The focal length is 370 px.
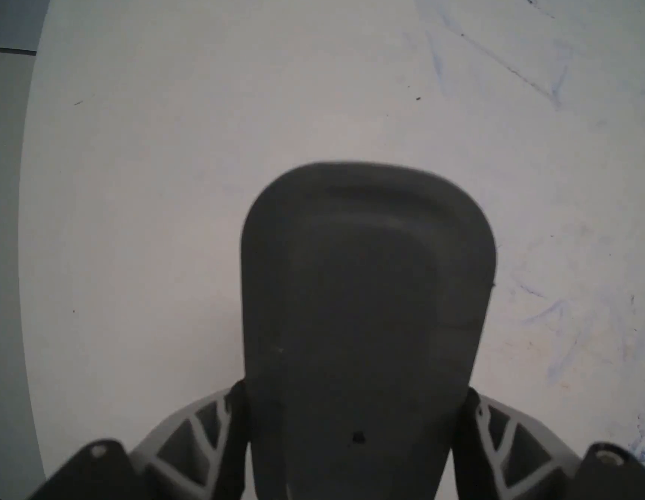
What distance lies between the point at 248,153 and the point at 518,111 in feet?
0.365

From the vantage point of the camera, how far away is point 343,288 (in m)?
0.086

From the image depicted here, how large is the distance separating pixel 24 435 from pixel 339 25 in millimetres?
335

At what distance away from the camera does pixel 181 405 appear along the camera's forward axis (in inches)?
7.87

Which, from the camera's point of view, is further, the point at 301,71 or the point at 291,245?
the point at 301,71

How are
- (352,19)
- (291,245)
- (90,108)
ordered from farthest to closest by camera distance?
(90,108)
(352,19)
(291,245)

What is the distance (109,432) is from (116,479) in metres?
0.199

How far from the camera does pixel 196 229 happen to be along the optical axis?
170mm

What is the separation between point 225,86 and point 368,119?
0.197ft

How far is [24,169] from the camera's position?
174 millimetres

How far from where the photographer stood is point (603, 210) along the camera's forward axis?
140mm

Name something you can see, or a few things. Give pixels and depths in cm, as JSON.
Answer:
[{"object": "dark grey eraser", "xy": [362, 313], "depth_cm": 8.6}]

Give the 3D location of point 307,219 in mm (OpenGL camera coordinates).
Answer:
(-4, 7, -83)

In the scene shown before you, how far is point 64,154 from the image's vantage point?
0.556 feet

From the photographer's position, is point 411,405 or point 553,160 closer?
point 411,405

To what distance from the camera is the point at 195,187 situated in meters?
0.165

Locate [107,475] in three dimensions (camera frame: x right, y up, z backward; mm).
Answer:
(-42, -42, -62)

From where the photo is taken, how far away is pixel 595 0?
120 millimetres
